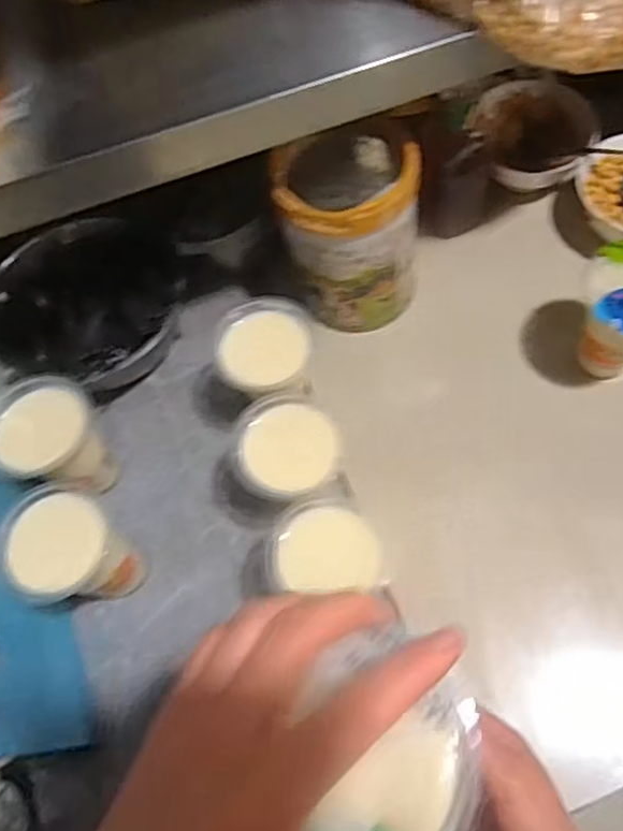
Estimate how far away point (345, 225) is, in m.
0.567
